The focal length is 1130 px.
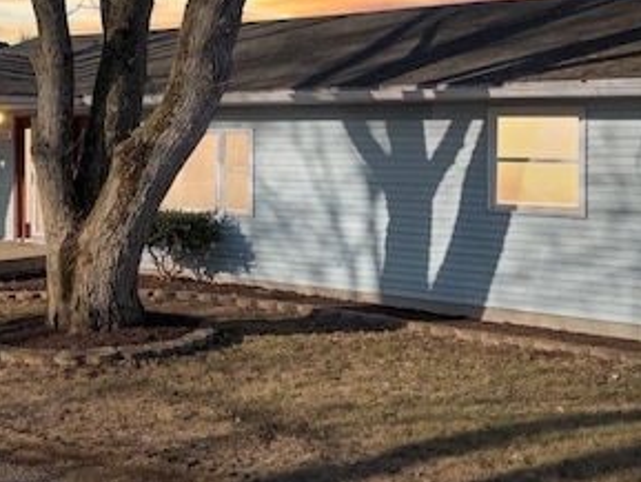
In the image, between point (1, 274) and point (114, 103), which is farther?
point (1, 274)

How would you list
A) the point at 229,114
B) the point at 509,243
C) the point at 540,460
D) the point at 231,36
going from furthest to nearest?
the point at 229,114
the point at 509,243
the point at 231,36
the point at 540,460

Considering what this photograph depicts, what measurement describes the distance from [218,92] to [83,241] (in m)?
2.15

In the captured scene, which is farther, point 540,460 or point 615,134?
point 615,134

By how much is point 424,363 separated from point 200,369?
2.23 meters

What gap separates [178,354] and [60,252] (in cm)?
169

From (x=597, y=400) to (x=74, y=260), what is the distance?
535 centimetres

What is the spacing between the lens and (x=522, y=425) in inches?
354

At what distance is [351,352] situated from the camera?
1186cm

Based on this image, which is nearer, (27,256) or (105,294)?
(105,294)

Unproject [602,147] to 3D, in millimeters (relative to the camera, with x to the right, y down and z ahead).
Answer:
(3081, -1035, 12588)

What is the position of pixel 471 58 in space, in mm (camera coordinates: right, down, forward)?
(1894, -2291, 14205)

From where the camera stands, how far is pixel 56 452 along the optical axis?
810 centimetres

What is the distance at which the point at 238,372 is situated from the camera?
10811mm

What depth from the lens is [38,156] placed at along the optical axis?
38.9ft

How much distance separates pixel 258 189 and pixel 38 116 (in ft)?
13.8

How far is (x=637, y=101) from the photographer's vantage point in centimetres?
1229

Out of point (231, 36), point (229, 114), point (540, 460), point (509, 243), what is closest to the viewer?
point (540, 460)

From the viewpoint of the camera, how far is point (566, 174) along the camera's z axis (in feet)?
42.4

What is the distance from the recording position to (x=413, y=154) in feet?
46.1

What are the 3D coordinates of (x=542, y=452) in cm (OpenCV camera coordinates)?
(155, 146, 825)

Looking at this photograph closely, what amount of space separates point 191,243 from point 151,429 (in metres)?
7.01

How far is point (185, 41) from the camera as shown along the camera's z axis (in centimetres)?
1101
